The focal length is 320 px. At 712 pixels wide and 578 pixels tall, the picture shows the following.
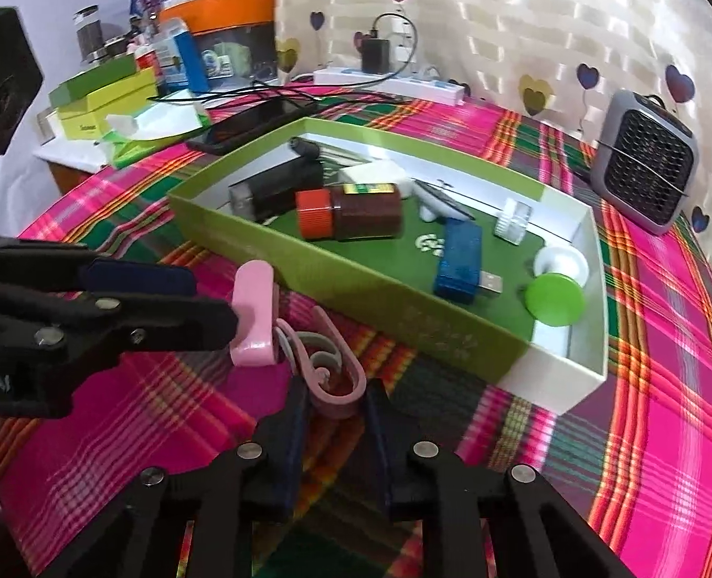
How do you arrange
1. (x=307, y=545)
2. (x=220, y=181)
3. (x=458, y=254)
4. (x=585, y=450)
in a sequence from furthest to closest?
(x=220, y=181)
(x=458, y=254)
(x=585, y=450)
(x=307, y=545)

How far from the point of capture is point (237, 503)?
0.054 metres

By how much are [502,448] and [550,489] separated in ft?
0.193

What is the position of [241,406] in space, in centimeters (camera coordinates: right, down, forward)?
(-4.6, 4.8, 11.9)

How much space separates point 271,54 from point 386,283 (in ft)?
1.987

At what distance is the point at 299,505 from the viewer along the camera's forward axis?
94 millimetres

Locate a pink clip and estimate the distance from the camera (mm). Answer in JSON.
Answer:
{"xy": [323, 378], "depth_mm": 117}

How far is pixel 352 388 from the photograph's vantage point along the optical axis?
120 millimetres

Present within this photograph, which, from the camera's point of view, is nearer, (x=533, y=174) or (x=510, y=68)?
(x=533, y=174)

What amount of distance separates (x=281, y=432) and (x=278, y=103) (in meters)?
0.406

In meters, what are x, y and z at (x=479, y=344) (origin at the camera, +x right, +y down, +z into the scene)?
(0.047, 0.020, 0.116)

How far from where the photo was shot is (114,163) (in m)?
0.274

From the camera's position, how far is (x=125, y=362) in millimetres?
127

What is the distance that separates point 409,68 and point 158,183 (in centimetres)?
50.1

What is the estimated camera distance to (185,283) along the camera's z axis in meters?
0.139

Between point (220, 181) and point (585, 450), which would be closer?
point (585, 450)

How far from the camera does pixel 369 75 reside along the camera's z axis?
1.468ft

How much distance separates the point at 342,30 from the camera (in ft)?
1.623
